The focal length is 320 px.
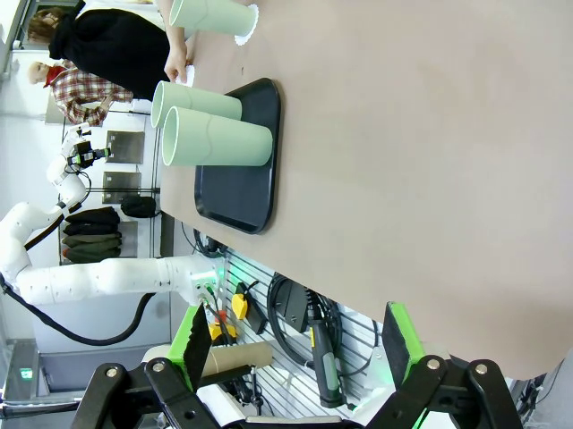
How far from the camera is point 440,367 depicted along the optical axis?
9.4cm

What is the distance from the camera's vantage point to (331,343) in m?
0.593

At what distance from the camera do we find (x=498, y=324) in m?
0.231

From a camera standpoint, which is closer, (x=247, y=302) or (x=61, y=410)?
(x=247, y=302)

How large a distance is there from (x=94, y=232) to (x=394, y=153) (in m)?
4.083

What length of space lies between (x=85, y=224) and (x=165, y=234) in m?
1.190

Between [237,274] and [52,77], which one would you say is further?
[52,77]

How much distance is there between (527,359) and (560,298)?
0.060 meters

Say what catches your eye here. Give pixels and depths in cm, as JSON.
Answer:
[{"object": "scalloped white paper coaster", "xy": [240, 40], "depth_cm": 60.5}]

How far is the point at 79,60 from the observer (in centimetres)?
143.0

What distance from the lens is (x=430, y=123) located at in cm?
28.6

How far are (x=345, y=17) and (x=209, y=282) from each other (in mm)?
839

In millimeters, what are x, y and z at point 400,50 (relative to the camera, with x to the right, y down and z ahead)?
(123, -189, 305)

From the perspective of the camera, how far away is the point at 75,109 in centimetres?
184.0

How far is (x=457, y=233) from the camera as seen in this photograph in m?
0.267

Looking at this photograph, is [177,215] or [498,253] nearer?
[498,253]

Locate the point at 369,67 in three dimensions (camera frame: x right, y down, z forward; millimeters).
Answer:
(95, -182, 342)

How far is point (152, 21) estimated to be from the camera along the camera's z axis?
1.585m
